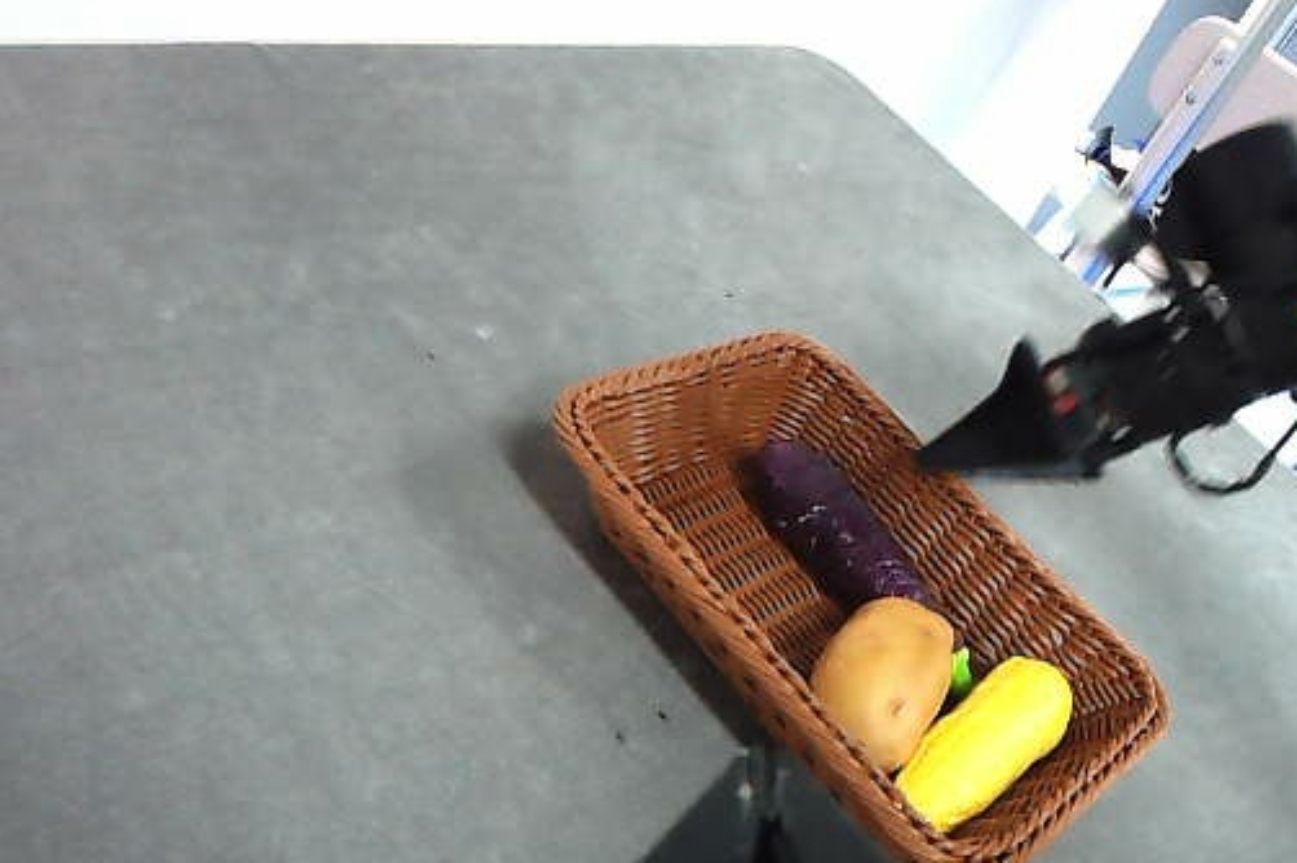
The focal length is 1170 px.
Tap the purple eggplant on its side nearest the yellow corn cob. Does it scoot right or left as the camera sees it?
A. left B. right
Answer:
A
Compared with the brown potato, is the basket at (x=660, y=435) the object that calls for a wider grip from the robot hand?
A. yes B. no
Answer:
A
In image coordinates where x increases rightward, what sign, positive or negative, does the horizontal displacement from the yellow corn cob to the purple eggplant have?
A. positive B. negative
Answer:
B
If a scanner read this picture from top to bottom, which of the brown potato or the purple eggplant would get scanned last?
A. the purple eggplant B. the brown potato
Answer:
B
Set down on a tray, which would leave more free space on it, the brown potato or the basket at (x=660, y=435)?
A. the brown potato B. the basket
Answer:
A
